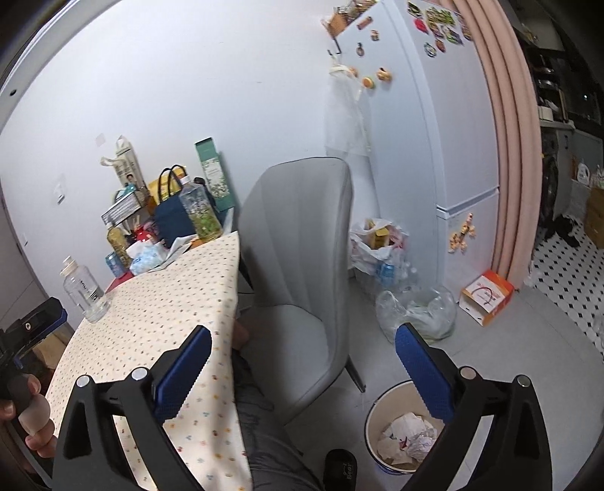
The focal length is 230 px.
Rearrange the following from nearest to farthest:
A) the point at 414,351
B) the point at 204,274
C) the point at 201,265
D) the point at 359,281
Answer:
the point at 414,351 < the point at 204,274 < the point at 201,265 < the point at 359,281

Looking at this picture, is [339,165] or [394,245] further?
[394,245]

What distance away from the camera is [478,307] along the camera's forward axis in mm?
861

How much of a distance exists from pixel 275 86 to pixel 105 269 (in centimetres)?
143.4

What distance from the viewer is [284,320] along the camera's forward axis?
2.453ft

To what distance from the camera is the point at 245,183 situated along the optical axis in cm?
107.5

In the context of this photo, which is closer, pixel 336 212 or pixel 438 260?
pixel 336 212

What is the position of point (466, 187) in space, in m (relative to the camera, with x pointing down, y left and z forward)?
(-0.278, -0.638, 0.705)

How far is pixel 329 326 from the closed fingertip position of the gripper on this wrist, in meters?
0.413

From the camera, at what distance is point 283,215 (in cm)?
67.2

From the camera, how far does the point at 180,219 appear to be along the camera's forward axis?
747 mm

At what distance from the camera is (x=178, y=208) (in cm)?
73.0

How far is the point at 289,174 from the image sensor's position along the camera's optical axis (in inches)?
25.17

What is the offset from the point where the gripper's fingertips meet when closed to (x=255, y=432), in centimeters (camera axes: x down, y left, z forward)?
(18.6, 6.1, 10.3)

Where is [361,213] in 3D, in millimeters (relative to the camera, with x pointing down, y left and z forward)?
(-258, -336, 1261)

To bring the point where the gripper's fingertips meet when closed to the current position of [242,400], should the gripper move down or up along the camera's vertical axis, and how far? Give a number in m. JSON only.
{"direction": "down", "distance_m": 0.176}

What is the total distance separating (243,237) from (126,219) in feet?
2.229

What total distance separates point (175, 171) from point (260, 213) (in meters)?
0.469

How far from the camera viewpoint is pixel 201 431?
0.654 feet

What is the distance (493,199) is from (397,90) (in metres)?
0.655

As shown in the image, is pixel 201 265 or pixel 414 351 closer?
pixel 414 351

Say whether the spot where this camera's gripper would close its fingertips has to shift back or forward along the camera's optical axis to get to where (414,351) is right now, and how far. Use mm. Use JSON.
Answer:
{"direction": "back", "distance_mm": 41}

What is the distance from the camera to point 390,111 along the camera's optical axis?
0.743 m

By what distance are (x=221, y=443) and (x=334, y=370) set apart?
403 mm

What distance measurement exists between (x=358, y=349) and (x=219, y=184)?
1016mm

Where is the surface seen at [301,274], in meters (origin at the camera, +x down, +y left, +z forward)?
(0.046, 0.001, 0.698)

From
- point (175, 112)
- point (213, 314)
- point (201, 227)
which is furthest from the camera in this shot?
point (175, 112)
